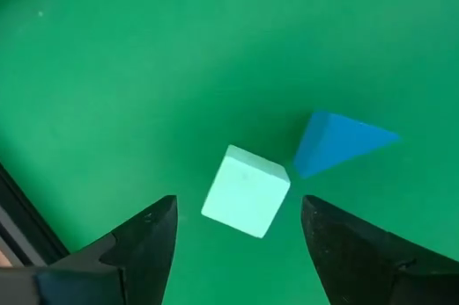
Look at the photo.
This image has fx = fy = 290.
How long is a straight line from the fingertips to the blue block located at (339, 139)?
1) 22 mm
2) 47 mm
3) 11 mm
2
